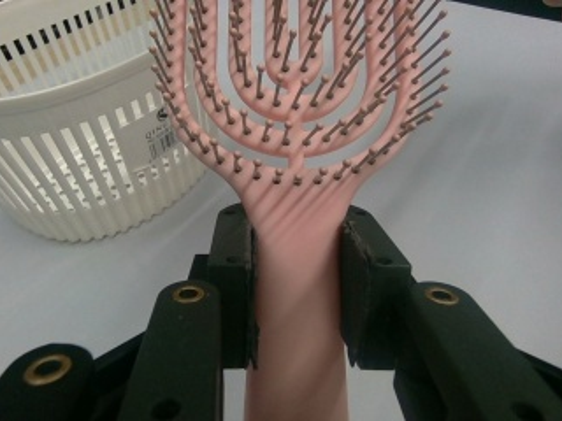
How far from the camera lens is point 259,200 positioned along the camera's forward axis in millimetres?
86

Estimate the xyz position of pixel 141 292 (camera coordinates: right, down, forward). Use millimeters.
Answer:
(-76, 44, 203)

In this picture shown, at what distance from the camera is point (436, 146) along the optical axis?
28.7cm

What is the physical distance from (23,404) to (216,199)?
0.665ft

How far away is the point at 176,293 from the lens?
2.77 inches

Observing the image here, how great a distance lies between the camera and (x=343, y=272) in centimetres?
9.1

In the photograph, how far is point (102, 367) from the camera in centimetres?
6.2

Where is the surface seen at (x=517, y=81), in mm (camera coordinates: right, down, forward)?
(205, -113, 343)

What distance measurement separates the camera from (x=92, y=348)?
182 millimetres

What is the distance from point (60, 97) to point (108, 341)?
0.117 metres

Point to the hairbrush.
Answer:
[299,132]

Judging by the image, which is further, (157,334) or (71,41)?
(71,41)

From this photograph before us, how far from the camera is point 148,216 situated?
0.737ft

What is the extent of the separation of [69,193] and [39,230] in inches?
1.82

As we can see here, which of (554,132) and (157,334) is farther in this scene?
(554,132)

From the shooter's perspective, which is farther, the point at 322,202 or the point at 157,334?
the point at 322,202

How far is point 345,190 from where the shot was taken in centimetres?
8.7

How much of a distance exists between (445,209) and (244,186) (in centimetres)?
19.6
